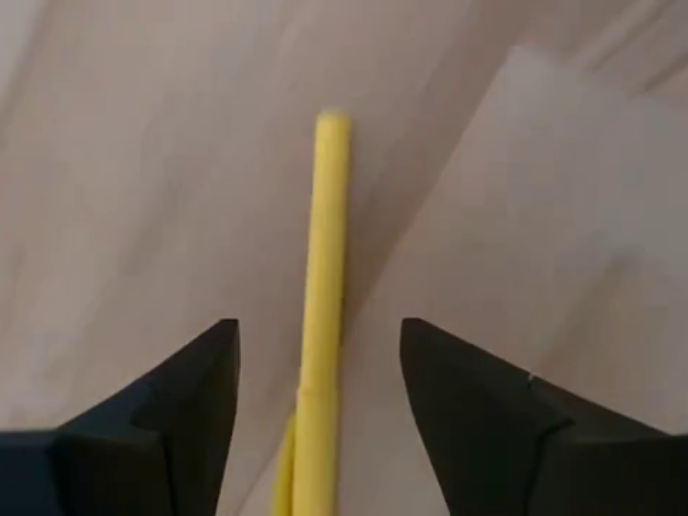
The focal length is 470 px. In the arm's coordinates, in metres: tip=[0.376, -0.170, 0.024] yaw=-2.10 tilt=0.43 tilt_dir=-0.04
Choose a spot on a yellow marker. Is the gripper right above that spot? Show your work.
Yellow marker: at (324, 273)
Going straight down, the gripper lands at: (333, 332)
Offset right in the picture ≈ -0.003 m
Offset up in the picture ≈ 0.017 m
Picture right, in the arm's axes = (cos(yaw), sin(yaw)) = (cos(-2.10), sin(-2.10)) = (-0.505, -0.863)
Picture up, in the arm's axes = (-sin(yaw), cos(yaw)) = (0.863, -0.505)
Move = offset right × picture right + offset up × picture up = -0.003 × (-0.505, -0.863) + 0.017 × (0.863, -0.505) = (0.016, -0.006) m
Target = tip + move = (0.376, -0.170) + (0.016, -0.006) = (0.392, -0.176) m
Length of the move = √(0.016² + (-0.006)²) = 0.017 m
Lined up (within 0.02 m)? 0.017 < 0.02, so yes
